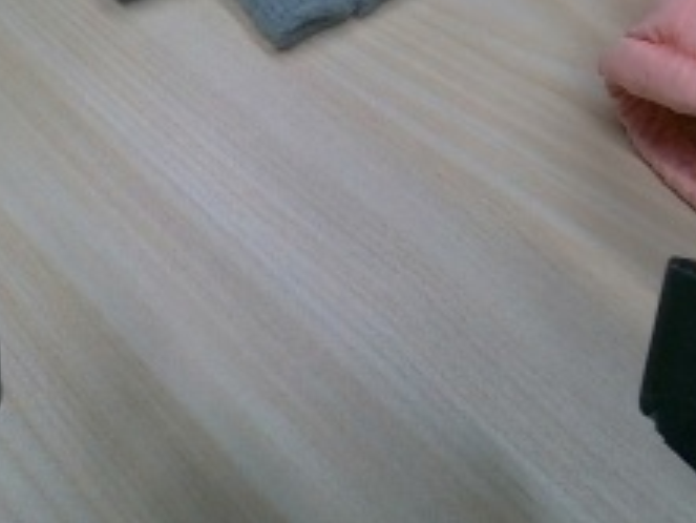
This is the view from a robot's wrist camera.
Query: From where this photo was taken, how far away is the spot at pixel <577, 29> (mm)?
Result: 182mm.
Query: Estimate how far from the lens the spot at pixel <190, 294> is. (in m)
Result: 0.139m.
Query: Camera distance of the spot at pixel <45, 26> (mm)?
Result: 171mm.
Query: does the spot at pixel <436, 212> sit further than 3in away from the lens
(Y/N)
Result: Y.
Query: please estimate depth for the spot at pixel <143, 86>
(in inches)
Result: 6.4in.
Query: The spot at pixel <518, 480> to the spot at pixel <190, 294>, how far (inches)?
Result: 2.8in.
